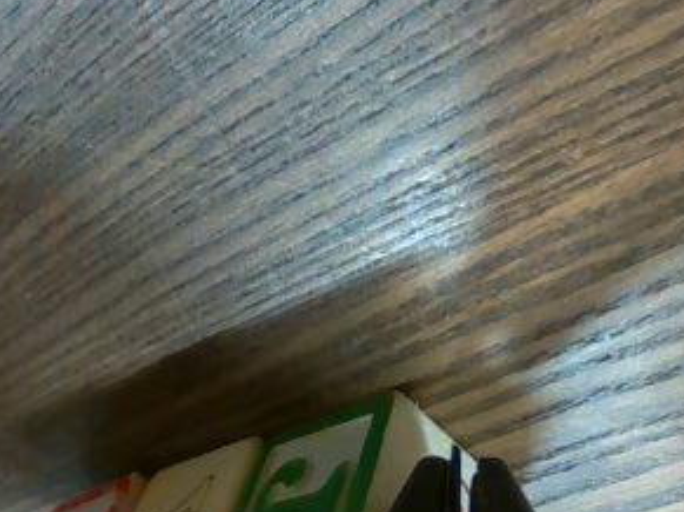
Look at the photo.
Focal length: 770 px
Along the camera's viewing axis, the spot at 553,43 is 67 millimetres out.
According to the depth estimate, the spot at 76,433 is 145 millimetres from the camera.
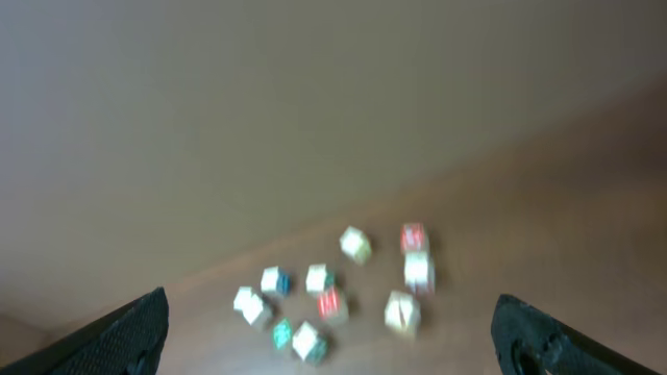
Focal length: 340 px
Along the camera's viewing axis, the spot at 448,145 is 524 millimetres out.
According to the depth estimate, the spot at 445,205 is 508 millimetres from the camera.
